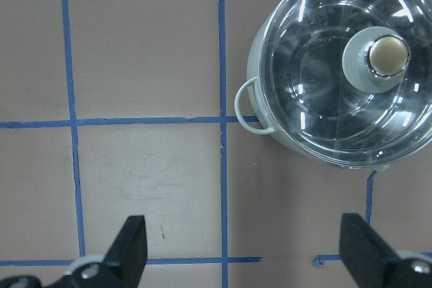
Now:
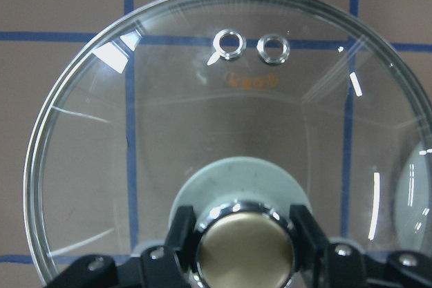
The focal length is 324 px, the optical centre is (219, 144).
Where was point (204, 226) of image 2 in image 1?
moved
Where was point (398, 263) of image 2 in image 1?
on the gripper
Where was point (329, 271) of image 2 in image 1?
on the gripper
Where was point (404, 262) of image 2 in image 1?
on the gripper
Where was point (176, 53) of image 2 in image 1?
out of view
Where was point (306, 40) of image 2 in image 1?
out of view
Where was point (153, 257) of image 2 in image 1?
on the gripper
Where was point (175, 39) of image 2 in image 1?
out of view
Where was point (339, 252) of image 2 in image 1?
on the gripper
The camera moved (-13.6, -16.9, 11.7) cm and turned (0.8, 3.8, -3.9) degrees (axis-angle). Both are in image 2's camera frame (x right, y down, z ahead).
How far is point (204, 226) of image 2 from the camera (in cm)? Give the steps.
In image 1: it moved, so can't triangulate
Depth ≈ 12.7 cm
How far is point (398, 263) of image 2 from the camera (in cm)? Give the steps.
In image 1: it moves with the camera, so can't triangulate
Depth ≈ 10.1 cm
